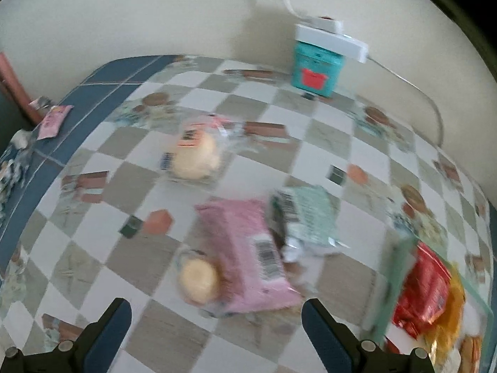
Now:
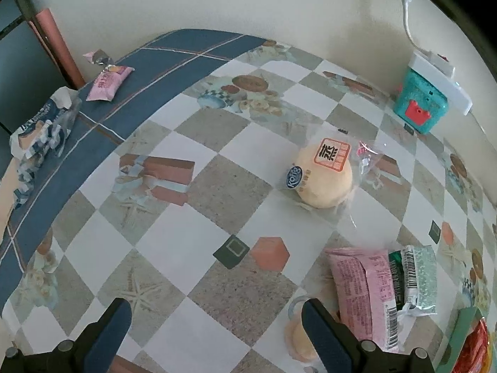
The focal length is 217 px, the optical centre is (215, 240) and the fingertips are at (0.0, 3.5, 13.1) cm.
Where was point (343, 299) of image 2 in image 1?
[214, 243]
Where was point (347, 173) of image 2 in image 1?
[205, 146]
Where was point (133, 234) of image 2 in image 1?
[70, 230]
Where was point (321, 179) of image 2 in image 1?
[183, 156]
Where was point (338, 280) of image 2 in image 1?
[209, 229]
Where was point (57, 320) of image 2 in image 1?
[26, 307]
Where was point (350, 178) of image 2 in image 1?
[210, 149]
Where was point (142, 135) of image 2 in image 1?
[76, 159]
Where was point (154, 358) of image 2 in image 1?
[87, 317]
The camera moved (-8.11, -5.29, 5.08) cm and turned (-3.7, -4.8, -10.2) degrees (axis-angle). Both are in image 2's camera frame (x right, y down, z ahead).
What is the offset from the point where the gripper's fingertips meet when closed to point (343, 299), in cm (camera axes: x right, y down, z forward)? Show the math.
Match in image 1: (214, 243)
Lens distortion: too large to triangulate
Estimated depth ≈ 13.8 cm
Right of the camera ≈ 9.7 cm
Down from the camera ≈ 4.4 cm
Offset = (right, down, depth) - fingertips = (9.7, 4.4, 13.8) - (0.0, 3.5, 13.1) = (9.7, 0.9, 0.7) cm
If I closed now, would that point be between the fingertips? no
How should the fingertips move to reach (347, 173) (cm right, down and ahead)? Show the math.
Match in image 1: (205, 146)
Lens distortion: too large to triangulate
Estimated depth ≈ 14.3 cm
Right of the camera ≈ 10.5 cm
Down from the camera ≈ -5.3 cm
Offset = (right, down, depth) - fingertips = (10.5, -5.3, 14.3) - (0.0, 3.5, 13.1) = (10.5, -8.8, 1.2) cm
If I closed now, would that point be between the fingertips? no
